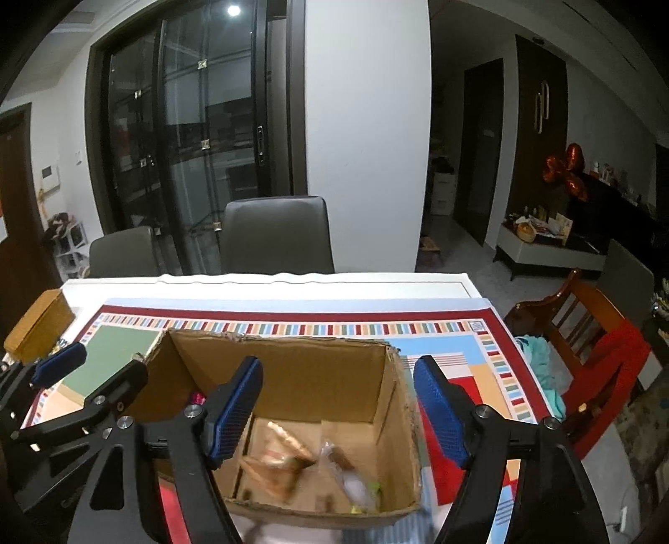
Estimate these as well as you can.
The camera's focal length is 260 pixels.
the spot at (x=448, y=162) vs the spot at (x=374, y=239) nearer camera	the spot at (x=374, y=239)
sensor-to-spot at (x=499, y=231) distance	7 feet
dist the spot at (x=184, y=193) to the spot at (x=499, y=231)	8 feet
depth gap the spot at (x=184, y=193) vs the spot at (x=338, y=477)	3 feet
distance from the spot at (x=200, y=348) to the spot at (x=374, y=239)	4 feet
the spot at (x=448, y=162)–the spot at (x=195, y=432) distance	12 feet
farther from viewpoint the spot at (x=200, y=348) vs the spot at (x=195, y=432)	the spot at (x=200, y=348)
